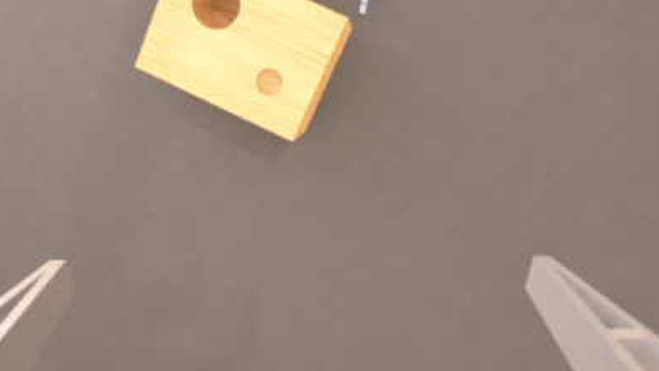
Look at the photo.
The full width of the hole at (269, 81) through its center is 0.022 m.
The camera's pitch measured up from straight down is 14°.
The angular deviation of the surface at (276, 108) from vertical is 90°.
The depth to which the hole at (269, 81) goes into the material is 0.009 m.
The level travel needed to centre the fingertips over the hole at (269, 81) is 0.079 m.
